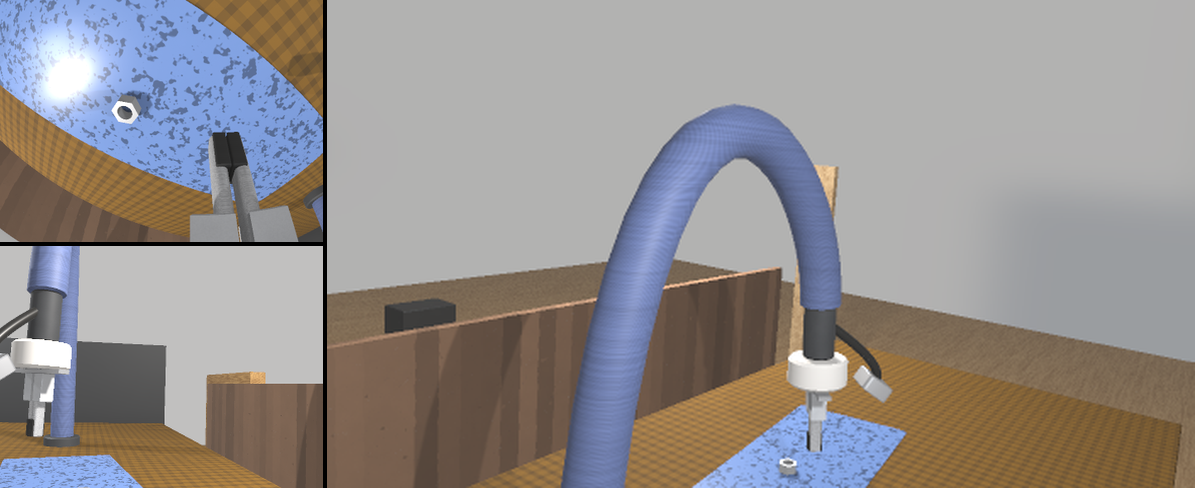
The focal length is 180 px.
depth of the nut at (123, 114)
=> 18.9 cm.
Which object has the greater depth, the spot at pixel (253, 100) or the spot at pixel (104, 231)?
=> The spot at pixel (104, 231).
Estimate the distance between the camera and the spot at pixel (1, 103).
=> 22.7 cm.
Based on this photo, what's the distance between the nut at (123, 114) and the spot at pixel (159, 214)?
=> 26.5 cm.
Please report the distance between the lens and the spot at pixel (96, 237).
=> 47.3 cm.
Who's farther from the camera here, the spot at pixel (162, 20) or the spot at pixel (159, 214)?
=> The spot at pixel (159, 214).
